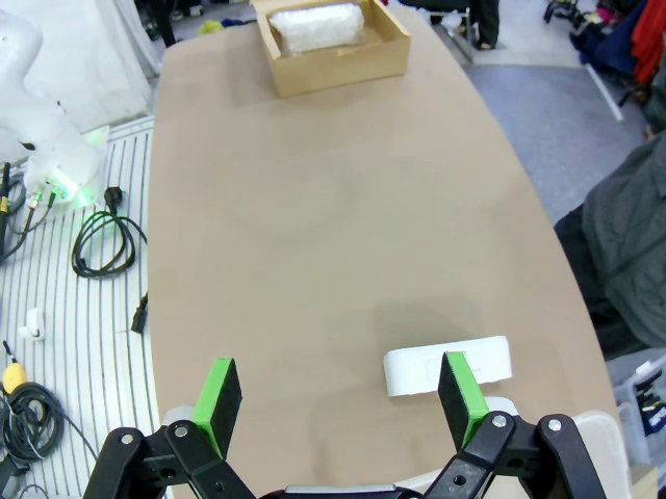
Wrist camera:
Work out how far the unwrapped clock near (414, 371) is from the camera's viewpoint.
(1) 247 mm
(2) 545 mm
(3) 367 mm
3
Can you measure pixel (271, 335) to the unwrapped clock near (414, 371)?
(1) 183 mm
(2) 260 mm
1
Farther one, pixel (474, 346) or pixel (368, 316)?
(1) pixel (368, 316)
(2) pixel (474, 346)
1
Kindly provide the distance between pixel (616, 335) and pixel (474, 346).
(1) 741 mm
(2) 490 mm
2
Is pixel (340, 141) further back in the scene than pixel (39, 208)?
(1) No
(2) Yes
1
